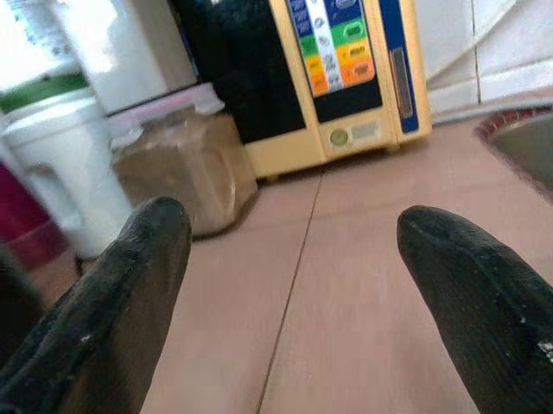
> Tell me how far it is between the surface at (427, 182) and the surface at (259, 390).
distance from the surface at (427, 182) to the surface at (259, 390) is roughly 24.9cm
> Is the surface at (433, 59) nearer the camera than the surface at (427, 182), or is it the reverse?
Between the surface at (427, 182) and the surface at (433, 59), the nearer to the camera turns out to be the surface at (427, 182).
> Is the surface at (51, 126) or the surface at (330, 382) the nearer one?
Between the surface at (51, 126) and the surface at (330, 382), the lens is nearest to the surface at (330, 382).
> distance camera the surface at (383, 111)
The estimated depth of the surface at (383, 111) from the camera is 37.7cm.
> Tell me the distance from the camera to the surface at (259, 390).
In this image, the depth of the surface at (259, 390) is roughly 18.6cm.
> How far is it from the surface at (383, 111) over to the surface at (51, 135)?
The surface at (383, 111) and the surface at (51, 135) are 34.9cm apart.
